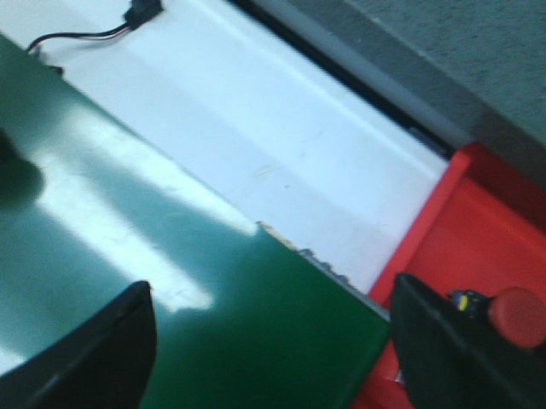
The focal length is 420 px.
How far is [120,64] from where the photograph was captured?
0.357 meters

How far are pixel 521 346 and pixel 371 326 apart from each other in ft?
0.311

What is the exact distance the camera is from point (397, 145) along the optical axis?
377 millimetres

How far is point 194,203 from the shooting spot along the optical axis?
10.55 inches

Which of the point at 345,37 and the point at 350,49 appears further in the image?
the point at 350,49

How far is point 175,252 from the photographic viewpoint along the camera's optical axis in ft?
0.847

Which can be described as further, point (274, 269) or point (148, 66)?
point (148, 66)

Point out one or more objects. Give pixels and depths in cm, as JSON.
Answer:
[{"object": "red button", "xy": [512, 318], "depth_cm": 26.8}]

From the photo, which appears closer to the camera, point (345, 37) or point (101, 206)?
point (101, 206)

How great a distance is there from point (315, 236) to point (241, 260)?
9.5 centimetres

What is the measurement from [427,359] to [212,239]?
0.605 ft

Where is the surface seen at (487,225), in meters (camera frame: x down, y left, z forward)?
(0.026, -0.187, 0.365)

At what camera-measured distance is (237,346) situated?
24.9cm

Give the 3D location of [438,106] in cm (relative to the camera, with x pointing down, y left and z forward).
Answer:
(-6.8, -12.9, 32.4)

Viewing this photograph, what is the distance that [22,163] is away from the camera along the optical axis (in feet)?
0.855

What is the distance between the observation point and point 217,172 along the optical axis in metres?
0.343

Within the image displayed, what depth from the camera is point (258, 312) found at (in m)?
0.256

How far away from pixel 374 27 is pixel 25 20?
0.283 m
